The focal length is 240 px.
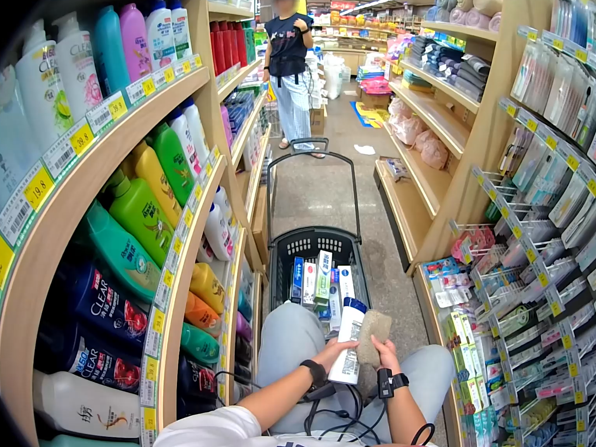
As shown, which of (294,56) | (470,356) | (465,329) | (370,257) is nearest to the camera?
(470,356)

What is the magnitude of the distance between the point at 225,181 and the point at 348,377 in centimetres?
67.1

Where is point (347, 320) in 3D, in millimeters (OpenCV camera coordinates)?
(116, 238, 538)

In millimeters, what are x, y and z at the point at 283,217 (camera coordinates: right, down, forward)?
(-95, -42, 1608)

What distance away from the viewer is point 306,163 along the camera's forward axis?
2059mm

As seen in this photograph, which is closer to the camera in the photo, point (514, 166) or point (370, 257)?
point (514, 166)

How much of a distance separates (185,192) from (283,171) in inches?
60.35

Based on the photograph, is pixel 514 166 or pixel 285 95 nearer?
pixel 514 166

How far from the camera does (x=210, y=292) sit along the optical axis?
585mm

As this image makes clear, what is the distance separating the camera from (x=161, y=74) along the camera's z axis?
1.014ft

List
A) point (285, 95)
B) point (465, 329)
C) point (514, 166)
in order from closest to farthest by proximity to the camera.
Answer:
point (514, 166) < point (465, 329) < point (285, 95)

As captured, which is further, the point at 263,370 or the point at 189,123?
the point at 189,123

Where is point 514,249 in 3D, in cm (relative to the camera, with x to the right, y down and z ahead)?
(78.5, 8.8, 59.8)

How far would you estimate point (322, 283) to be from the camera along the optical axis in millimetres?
882

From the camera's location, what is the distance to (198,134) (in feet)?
1.796

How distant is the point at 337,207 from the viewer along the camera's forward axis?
5.527 feet

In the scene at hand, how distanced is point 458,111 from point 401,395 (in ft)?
4.280

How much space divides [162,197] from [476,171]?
92.5cm

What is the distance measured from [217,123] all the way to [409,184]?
1465mm

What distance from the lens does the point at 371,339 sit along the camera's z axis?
49.9cm

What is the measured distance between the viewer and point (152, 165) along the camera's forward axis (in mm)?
373

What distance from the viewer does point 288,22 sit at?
1376 mm

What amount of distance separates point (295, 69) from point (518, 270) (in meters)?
2.082
